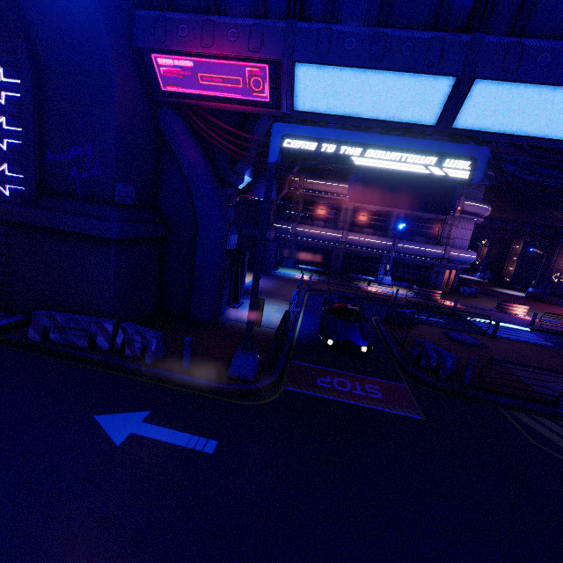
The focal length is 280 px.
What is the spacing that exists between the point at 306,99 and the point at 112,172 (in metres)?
6.66

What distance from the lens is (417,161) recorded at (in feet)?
23.0

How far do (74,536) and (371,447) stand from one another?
5937 millimetres

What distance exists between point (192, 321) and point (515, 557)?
1102 cm

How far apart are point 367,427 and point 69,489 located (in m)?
6.56

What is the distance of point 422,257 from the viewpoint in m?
27.6

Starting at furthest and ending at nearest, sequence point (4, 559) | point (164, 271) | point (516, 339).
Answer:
point (516, 339)
point (164, 271)
point (4, 559)

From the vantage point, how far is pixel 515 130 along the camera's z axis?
852 centimetres

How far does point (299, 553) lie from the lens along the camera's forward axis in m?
4.43

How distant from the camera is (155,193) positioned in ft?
37.3

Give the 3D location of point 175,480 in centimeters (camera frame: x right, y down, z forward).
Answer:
(-199, 374, 529)

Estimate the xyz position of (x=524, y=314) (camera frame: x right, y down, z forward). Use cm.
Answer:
(2105, 285, 2436)

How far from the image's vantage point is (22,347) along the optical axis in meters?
8.74

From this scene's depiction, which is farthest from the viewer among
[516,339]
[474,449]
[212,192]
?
[516,339]

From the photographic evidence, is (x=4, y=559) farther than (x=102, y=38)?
No

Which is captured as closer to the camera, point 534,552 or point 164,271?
point 534,552

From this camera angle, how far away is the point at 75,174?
921cm

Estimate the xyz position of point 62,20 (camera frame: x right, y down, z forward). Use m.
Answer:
(-6.16, -7.31, 7.89)

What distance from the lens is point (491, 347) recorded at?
14.8 m

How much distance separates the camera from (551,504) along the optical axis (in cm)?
605

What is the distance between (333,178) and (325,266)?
8.98 meters

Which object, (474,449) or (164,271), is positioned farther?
(164,271)

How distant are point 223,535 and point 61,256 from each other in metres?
9.41
